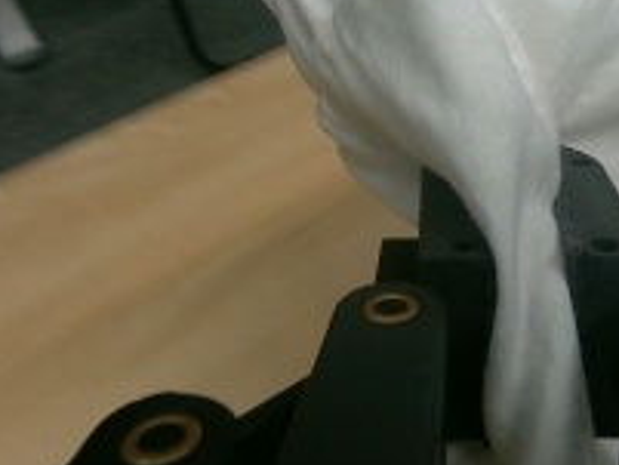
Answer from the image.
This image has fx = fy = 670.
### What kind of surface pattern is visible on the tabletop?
Light wood grain

### From the camera, how far is the point at (500, 241)? In millimetres, please. Leave out the unit.
79

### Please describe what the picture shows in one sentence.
A black robotic gripper holds a bunched white cloth above a light wooden table, with a dark floor visible in the background.

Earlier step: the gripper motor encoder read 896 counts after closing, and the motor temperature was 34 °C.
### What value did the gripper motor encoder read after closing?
The gripper motor encoder read 896 counts after closing.

### what is distance of the fabric at pixel (528, 275) to the camera
In millimetres, please. Leave out the unit.
78

### the point at (475, 315) further from lens than the point at (75, 20)
no

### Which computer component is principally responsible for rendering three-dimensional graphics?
The graphics processing unit

### Please tell me the depth of the point at (72, 291) as seen from the camera. In millimetres, please. Leave out the unit.
335

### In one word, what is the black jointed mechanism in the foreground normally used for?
Gripping

